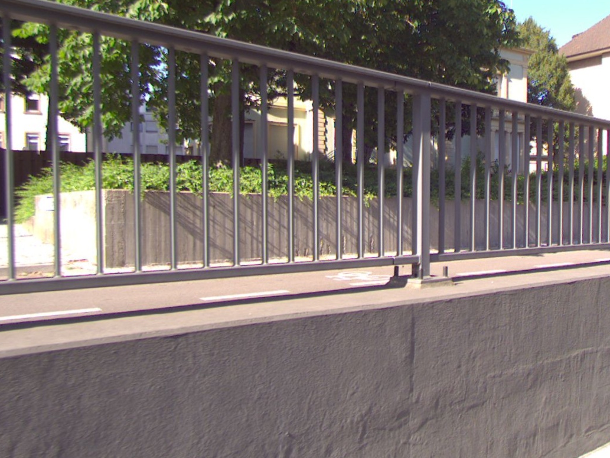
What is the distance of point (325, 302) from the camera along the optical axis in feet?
18.9

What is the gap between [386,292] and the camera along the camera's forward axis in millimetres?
6439

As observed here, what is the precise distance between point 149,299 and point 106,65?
4.14 m

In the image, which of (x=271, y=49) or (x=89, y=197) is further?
(x=89, y=197)

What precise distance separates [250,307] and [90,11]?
3.81 metres

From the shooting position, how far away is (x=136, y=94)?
6.59ft

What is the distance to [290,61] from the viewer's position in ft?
8.24

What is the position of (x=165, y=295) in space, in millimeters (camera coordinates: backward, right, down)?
(-6282, -1425, 660)

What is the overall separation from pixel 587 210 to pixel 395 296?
2.66m

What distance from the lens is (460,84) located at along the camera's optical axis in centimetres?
304

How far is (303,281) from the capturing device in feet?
23.6

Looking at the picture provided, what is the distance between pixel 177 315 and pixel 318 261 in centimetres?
292

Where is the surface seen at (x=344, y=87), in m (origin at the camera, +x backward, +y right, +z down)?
(-2.68, 0.19, -0.62)

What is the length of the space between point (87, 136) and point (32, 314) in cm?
5453

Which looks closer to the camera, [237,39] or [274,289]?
[237,39]

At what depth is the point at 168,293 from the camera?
635 centimetres

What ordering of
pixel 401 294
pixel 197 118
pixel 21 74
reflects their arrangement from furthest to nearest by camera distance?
pixel 197 118 > pixel 401 294 > pixel 21 74

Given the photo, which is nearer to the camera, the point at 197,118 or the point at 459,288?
the point at 459,288

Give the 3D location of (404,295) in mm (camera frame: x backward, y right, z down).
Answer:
(-6254, 1089, 694)

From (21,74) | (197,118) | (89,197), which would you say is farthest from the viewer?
(197,118)

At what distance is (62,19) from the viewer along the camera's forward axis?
2.02 meters

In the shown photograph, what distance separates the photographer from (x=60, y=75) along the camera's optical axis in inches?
81.2

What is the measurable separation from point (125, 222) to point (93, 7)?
19.2 ft
